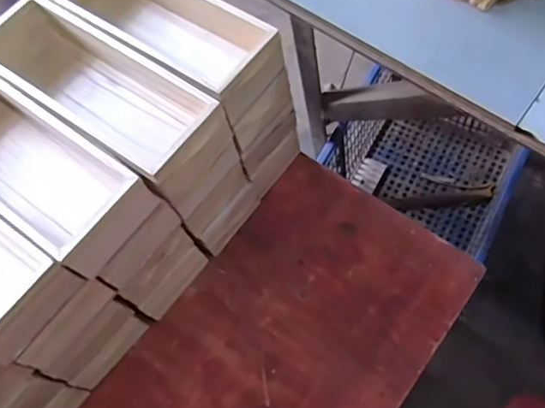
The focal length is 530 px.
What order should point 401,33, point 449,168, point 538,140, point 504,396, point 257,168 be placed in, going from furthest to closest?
point 449,168 > point 504,396 > point 257,168 > point 401,33 > point 538,140

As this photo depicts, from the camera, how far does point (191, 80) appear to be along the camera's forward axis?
0.561 meters

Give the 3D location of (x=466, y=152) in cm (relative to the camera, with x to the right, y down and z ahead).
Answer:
(47.1, -12.5, 123.0)

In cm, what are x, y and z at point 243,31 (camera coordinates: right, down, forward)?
(-3.1, -20.4, 63.7)

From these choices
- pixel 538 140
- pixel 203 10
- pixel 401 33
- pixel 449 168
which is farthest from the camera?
pixel 449 168

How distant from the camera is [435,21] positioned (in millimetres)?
554

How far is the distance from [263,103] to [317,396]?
0.361m

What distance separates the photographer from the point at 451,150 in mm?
1248

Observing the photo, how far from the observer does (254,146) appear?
69.2 cm

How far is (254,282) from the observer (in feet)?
2.358

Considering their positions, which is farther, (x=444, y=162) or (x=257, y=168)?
(x=444, y=162)

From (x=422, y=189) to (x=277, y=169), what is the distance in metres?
0.574

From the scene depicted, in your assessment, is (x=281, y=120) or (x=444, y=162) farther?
(x=444, y=162)

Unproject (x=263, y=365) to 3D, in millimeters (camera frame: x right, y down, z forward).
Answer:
(-9, 205, 669)

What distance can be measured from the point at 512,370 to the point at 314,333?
1.834ft

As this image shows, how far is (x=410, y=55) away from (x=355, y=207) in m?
0.254

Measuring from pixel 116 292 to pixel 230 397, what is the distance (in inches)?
7.56

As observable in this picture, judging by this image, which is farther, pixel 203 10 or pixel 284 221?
pixel 284 221

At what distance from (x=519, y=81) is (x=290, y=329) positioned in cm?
40.4

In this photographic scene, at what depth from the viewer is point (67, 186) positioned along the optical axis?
59.5 cm

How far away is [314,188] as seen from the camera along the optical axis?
759 mm

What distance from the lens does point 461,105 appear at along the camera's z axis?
524 millimetres

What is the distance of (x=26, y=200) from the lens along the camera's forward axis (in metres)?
0.595
